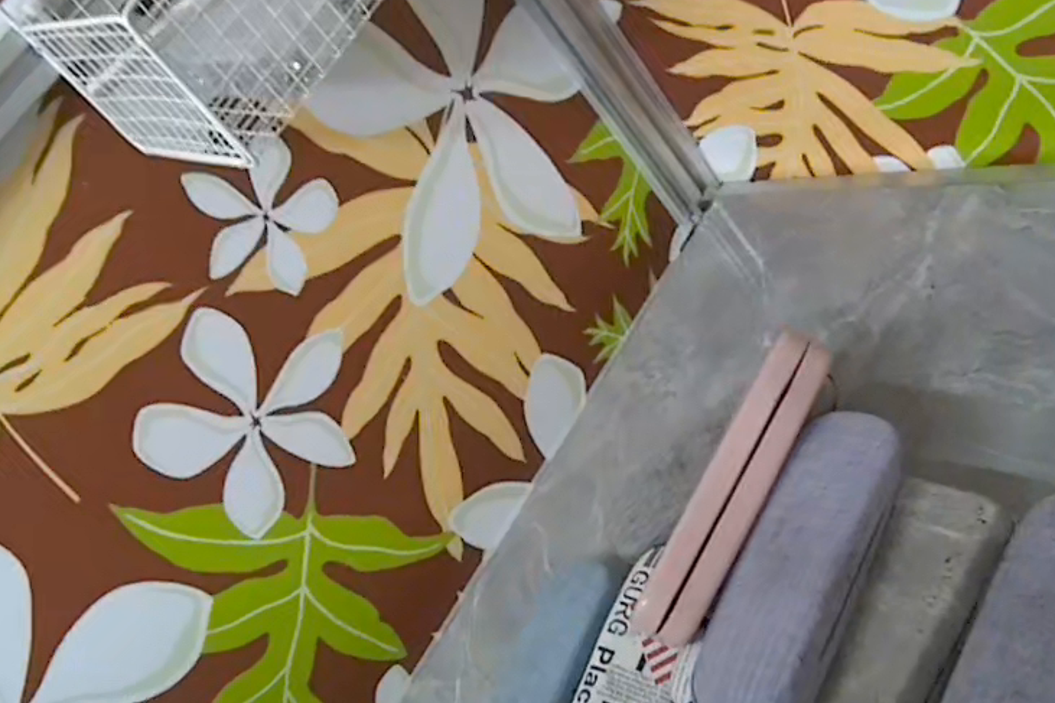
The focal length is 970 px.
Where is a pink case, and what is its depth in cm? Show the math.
Location: (785, 354)
Edge pixels: (638, 633), (797, 334)
Apparent size = √((797 − 638)² + (633 − 334)²) = 339 px
Actual size ≈ 16.1 cm
Distance from the camera = focal length × actual size / apparent size = 970 × 16.1 / 339 = 46.1 cm
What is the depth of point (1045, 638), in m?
0.39
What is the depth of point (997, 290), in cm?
55.2
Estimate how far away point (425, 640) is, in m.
0.77
